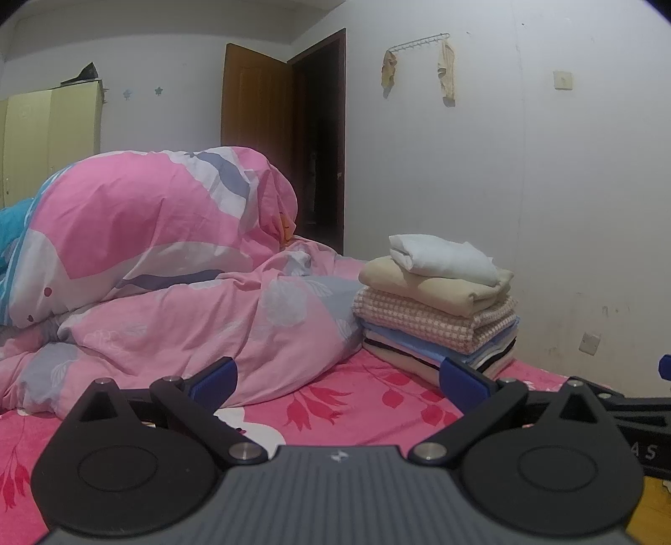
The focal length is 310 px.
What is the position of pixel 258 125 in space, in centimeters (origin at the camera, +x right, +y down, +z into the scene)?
(-43.5, -90.2, 153.5)

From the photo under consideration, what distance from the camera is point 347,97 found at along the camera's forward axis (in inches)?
57.18

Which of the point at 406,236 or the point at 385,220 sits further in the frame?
the point at 385,220

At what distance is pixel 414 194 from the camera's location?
52.95 inches

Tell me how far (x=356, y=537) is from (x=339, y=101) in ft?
5.910

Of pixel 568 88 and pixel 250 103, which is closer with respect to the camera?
pixel 568 88

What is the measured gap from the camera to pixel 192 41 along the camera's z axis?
1656 mm

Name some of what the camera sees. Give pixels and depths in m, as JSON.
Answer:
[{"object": "heaped duvet", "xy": [167, 268], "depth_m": 0.567}]

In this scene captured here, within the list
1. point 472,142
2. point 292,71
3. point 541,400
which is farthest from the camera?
point 292,71

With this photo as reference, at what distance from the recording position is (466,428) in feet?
0.228

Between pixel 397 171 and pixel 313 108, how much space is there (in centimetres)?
74.9

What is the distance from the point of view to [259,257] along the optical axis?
72.5 centimetres

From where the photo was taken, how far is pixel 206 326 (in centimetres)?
55.0

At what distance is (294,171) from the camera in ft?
6.054

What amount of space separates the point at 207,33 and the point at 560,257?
2.749 metres

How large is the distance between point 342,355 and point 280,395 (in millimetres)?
166

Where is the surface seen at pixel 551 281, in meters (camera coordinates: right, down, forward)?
(0.781, -0.028, 0.959)

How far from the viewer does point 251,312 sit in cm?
58.9
